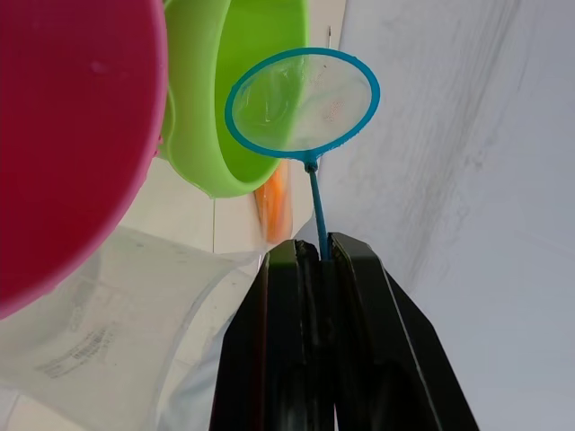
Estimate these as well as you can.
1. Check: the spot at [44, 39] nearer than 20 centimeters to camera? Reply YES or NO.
YES
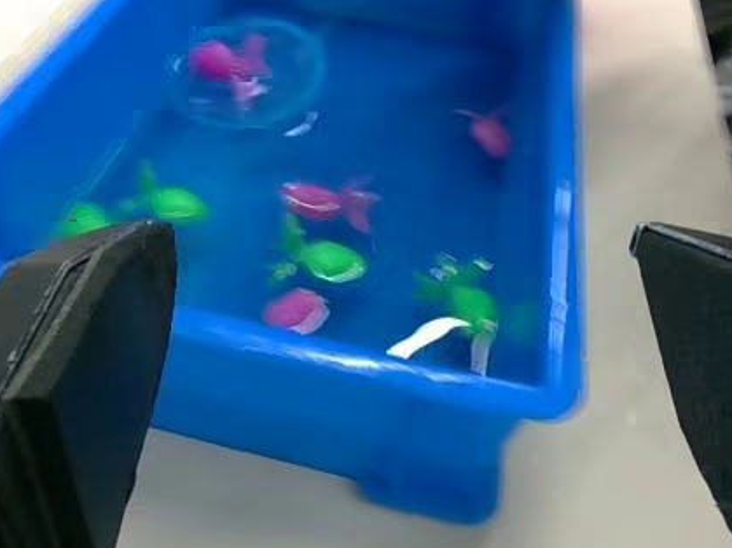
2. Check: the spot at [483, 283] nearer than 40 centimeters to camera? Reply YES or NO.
YES
